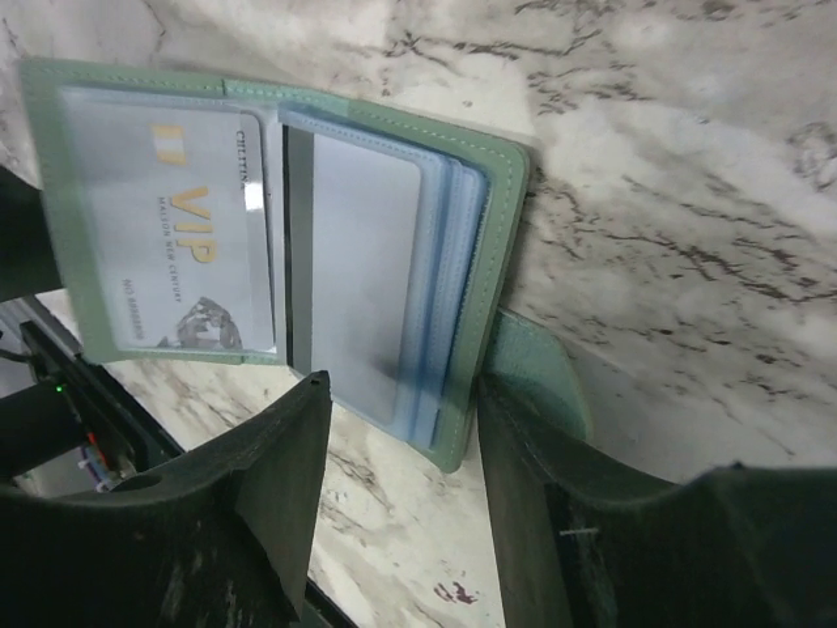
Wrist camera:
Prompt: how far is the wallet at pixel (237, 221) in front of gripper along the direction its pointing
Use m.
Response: ~0.050 m.

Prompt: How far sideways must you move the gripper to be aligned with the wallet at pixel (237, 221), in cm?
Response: 5.4 cm to the left.

